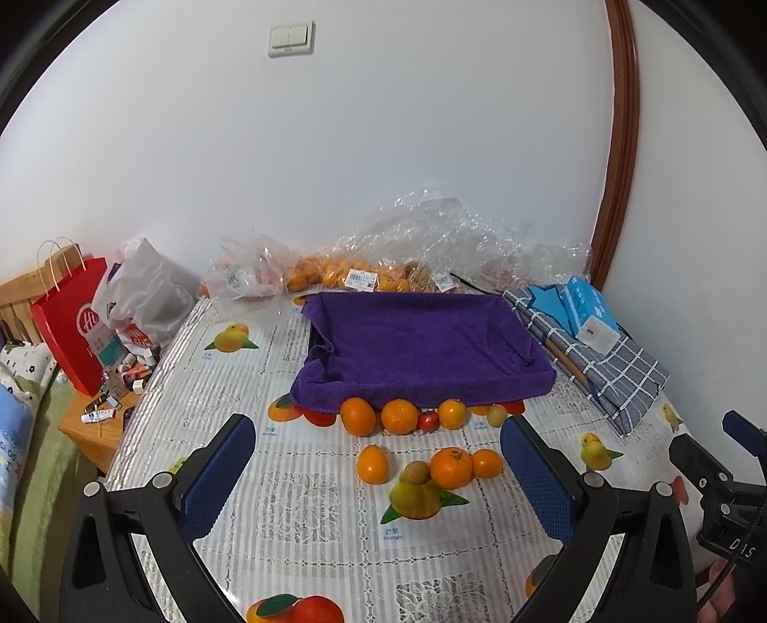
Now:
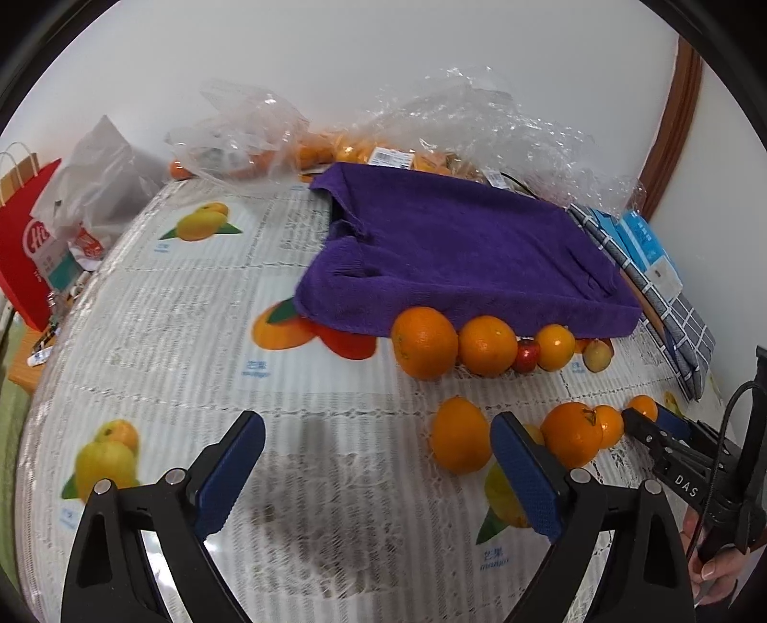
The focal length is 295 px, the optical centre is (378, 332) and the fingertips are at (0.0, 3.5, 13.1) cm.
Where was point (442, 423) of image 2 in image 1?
[361, 457]
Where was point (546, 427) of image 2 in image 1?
[431, 462]
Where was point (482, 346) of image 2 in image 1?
[392, 417]
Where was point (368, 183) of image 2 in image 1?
[340, 306]
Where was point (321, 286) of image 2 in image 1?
[302, 388]
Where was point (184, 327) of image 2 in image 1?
[228, 408]
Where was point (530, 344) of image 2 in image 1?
[430, 413]
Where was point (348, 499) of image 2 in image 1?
[312, 493]
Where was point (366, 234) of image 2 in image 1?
[333, 350]
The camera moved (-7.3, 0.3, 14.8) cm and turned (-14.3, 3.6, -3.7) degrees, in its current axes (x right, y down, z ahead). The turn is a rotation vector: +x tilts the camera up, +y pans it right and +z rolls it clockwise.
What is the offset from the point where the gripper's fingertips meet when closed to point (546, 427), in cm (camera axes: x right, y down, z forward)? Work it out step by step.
Match in image 1: (431, 462)
Lens distortion: too large to triangulate
Depth by eye: about 15.1 cm
Right of the camera: about 10.2 cm
Down from the camera: about 5.7 cm
Offset = (right, down, depth) - fingertips = (10.2, 5.7, 15.1) - (0.0, 3.5, 13.1) = (10.2, 2.2, 2.0) cm
Would the fingertips close on that exact spot? no
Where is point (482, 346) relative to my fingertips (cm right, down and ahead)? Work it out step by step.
Match in image 1: (392, 417)
Lens distortion: small
Corrected for the turn = (392, 417) rotated by (14.3, -3.6, 3.7) degrees = (370, 341)
Parallax in x = 370 - 482 = -112 px
Pixels from centre = 370 - 378 = -8 px
Depth = (focal length * move right - pixels from centre * move ahead) / parallax = (295 * (-7.3) - (-8) * 14.8) / (-112) = (-2153.5 - (-118.4)) / (-112) = -2035.1 / (-112) = 18.2 cm
Right of the camera: about 6.7 cm
Down from the camera: about 0.9 cm
Offset = (right, down, depth) - fingertips = (6.7, 0.9, 18.2) - (0.0, 3.5, 13.1) = (6.7, -2.6, 5.1) cm
Would the fingertips close on that exact spot? no
